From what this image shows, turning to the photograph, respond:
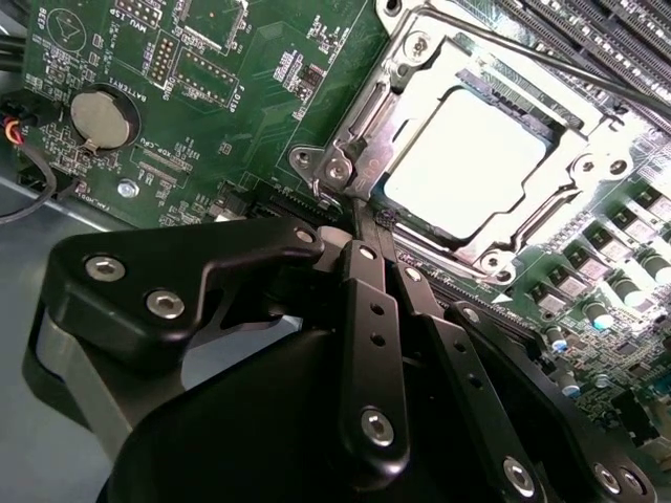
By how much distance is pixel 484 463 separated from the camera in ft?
0.211

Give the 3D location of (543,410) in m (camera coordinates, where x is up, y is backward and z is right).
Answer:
(-0.035, -0.089, 0.046)

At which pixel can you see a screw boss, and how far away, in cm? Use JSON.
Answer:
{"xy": [339, 170], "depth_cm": 14.4}

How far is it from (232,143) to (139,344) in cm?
9.8

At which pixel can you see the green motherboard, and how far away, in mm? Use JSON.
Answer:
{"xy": [241, 114], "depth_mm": 142}

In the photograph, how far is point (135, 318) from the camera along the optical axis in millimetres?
66

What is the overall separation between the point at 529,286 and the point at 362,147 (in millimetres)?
94

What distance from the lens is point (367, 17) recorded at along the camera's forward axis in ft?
0.404

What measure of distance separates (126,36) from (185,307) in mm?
106

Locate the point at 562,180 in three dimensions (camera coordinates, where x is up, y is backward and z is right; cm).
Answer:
(2.4, -14.4, 8.0)

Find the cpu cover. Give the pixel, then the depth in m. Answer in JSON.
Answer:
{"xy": [570, 184], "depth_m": 0.144}

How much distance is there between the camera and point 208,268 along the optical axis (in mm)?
83

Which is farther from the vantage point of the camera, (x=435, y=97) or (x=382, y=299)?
(x=435, y=97)

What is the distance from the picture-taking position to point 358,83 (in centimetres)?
13.3

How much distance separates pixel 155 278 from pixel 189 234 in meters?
0.017

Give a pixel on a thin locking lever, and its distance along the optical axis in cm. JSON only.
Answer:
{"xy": [545, 59], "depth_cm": 12.3}

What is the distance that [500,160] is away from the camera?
0.136 meters

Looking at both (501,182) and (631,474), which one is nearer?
(631,474)

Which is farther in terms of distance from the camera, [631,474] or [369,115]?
[369,115]

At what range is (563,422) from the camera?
0.085 m

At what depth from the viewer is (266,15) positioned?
0.125 metres
